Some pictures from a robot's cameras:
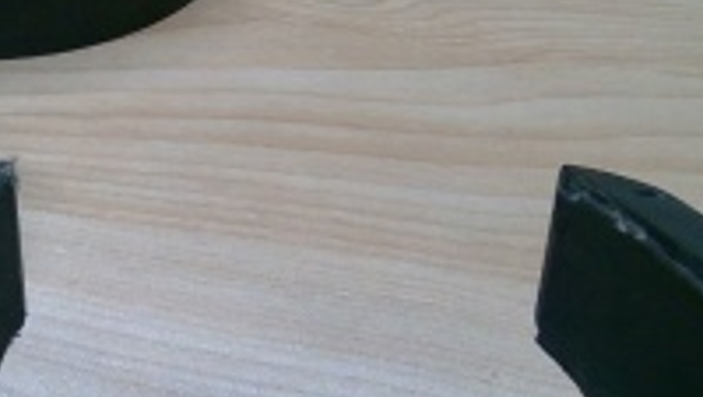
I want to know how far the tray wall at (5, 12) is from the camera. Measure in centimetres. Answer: About 18.5 centimeters
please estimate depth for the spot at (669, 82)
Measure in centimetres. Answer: About 23.0 centimeters
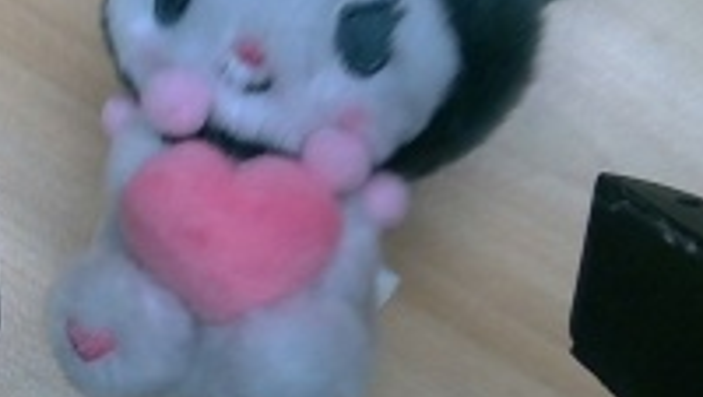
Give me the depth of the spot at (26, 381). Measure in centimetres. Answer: About 14.9 centimeters
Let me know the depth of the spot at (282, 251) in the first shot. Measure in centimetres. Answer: About 16.6 centimeters
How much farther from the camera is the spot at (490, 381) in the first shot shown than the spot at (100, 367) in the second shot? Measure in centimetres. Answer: 4.5 centimeters
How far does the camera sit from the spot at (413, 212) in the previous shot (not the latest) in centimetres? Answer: About 18.0 centimeters
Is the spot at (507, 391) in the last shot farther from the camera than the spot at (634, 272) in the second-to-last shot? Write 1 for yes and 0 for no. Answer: 1
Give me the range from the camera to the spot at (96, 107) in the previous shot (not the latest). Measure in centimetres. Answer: About 18.8 centimeters
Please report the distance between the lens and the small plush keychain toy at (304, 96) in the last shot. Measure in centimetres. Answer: About 11.2 centimeters
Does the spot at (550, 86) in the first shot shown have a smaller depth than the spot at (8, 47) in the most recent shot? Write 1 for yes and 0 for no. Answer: 0
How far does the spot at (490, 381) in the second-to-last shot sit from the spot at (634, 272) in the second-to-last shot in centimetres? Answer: About 7.4 centimeters
